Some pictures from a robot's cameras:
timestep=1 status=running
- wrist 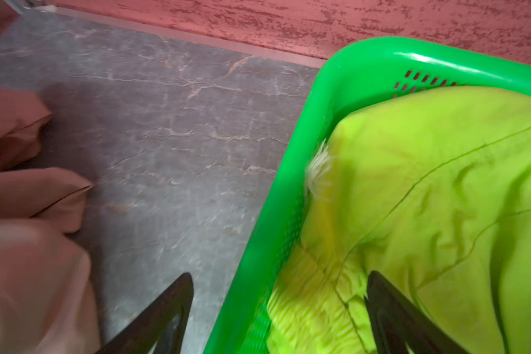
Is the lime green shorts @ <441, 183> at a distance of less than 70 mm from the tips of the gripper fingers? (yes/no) No
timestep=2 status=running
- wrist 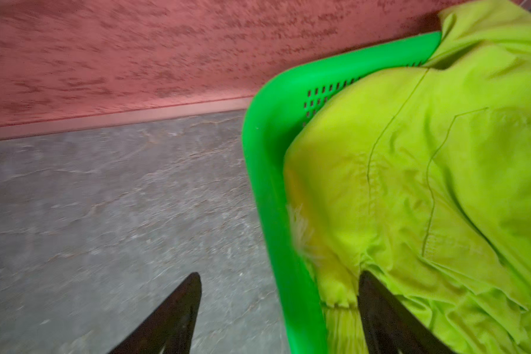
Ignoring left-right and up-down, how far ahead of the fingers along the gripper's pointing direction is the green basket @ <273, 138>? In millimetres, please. Around 106 mm
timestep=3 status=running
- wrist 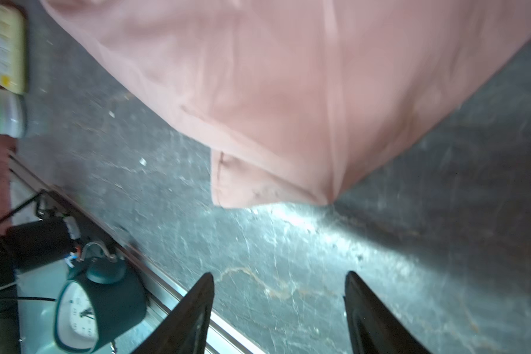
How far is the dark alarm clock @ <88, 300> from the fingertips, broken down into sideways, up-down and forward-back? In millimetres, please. 199 mm left, 123 mm down, 73 mm forward
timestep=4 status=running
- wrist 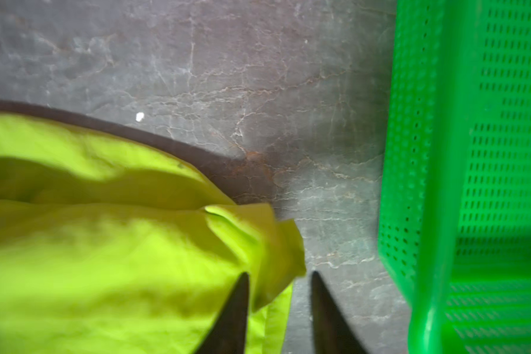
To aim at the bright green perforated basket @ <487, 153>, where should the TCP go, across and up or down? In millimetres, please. 203 mm right, 17 mm up
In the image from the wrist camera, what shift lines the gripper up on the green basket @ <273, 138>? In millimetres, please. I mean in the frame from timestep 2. 1 mm left, 34 mm up
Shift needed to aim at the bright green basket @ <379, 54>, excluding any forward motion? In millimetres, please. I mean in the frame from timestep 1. 90 mm right, 95 mm up
